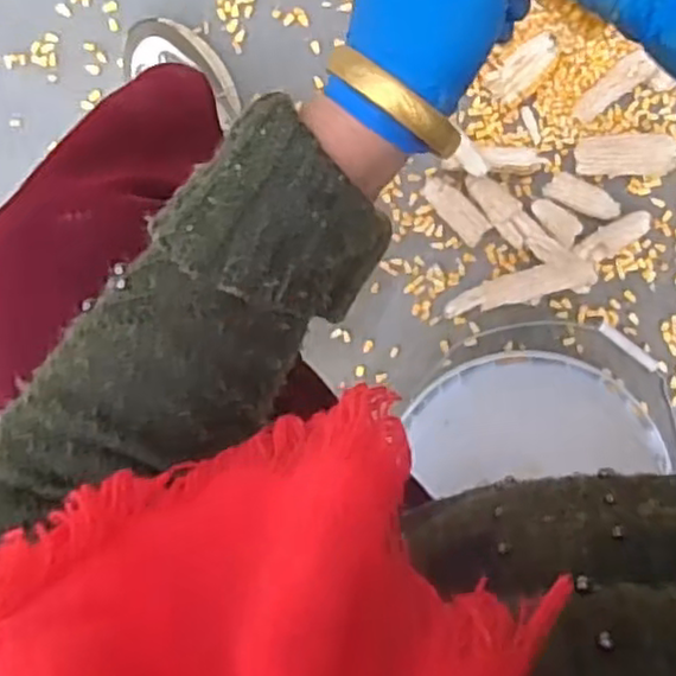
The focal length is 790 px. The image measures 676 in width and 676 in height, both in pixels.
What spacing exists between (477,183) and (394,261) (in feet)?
0.403

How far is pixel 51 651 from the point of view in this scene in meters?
0.163

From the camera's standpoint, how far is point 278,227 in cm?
29.9

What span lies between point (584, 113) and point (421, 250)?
0.221 metres

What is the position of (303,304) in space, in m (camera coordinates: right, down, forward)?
(-0.012, -0.015, 0.325)

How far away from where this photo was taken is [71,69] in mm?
829

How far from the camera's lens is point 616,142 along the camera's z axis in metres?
0.739

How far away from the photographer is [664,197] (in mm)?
766

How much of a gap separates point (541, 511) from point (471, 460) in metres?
0.341

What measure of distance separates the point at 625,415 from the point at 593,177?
24.7 centimetres

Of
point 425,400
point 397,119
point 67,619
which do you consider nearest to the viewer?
point 67,619

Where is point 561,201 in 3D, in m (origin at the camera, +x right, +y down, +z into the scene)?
(0.232, -0.142, 0.778)

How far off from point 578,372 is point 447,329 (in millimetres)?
146

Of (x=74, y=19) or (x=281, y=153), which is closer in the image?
(x=281, y=153)

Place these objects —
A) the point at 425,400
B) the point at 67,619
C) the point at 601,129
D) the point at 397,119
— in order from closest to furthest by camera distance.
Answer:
the point at 67,619 → the point at 397,119 → the point at 601,129 → the point at 425,400

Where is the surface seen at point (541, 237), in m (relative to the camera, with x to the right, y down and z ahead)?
(0.207, -0.102, 0.769)

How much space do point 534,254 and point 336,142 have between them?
526 millimetres

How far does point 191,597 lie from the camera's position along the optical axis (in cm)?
18.8

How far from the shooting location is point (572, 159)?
0.766 m

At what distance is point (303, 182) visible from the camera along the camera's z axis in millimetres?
292

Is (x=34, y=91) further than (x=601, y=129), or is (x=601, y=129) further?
(x=34, y=91)

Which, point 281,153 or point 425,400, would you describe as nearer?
point 281,153

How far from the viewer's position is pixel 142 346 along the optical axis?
30.9 centimetres
